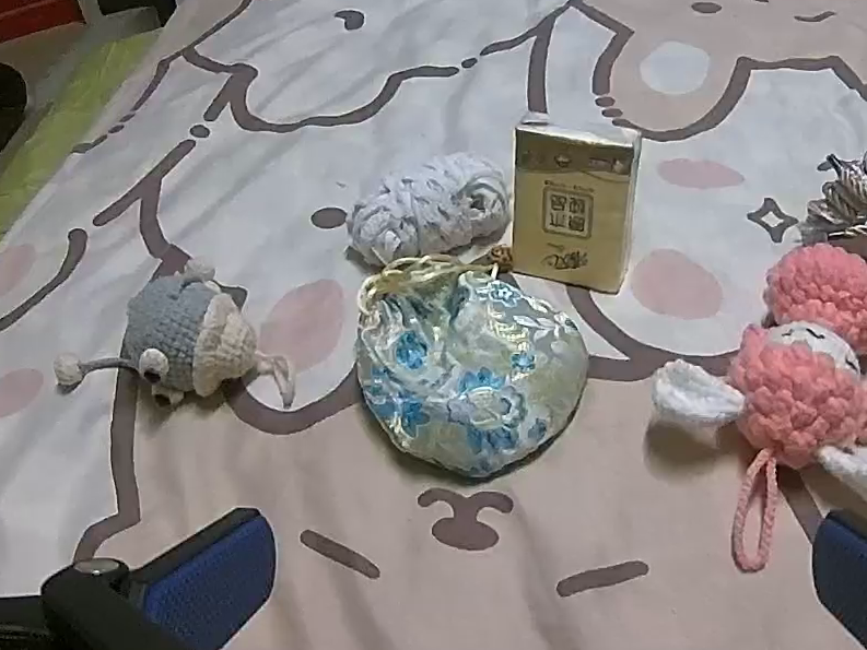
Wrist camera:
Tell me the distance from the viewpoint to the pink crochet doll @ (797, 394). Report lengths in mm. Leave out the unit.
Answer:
286
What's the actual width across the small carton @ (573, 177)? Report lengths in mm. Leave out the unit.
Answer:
53
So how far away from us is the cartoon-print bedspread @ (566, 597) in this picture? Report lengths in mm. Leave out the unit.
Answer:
272
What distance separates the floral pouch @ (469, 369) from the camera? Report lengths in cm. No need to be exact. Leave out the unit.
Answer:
32
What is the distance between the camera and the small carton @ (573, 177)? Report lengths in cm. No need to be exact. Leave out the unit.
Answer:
35
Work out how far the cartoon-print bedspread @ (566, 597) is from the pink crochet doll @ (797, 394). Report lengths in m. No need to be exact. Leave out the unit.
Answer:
0.11
